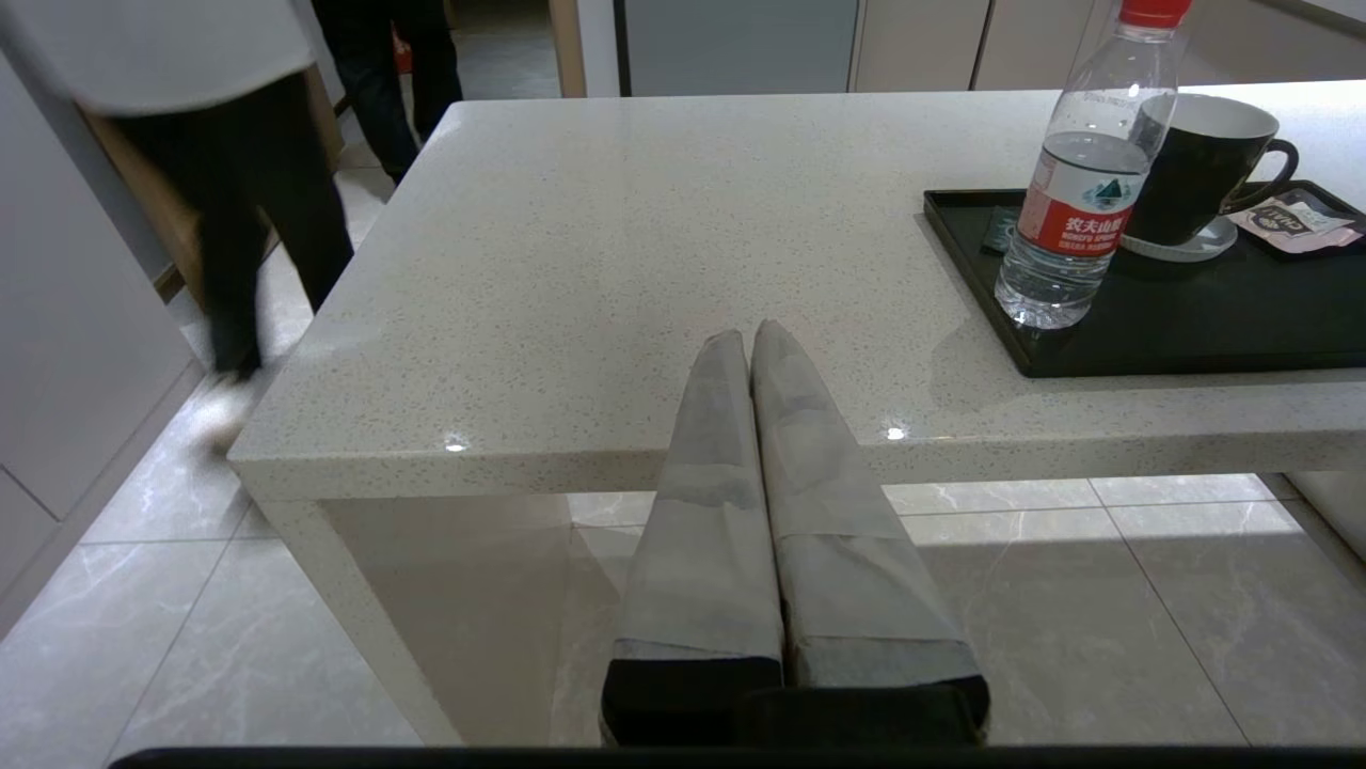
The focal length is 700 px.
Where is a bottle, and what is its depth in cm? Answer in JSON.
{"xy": [1079, 193], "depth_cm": 43.4}
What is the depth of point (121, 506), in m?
1.564
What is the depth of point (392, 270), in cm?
57.4
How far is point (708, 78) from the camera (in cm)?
204.1
